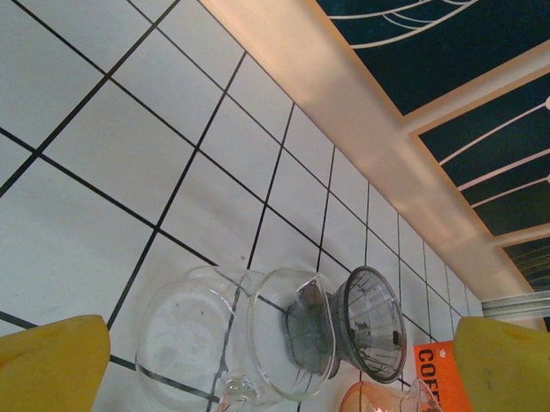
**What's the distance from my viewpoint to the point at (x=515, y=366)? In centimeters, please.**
7.1

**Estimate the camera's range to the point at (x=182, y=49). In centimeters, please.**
38.2

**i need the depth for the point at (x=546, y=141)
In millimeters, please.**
498

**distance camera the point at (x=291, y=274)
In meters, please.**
0.373

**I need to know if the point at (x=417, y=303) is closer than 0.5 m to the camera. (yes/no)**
No

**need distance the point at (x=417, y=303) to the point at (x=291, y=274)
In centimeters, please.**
32.9

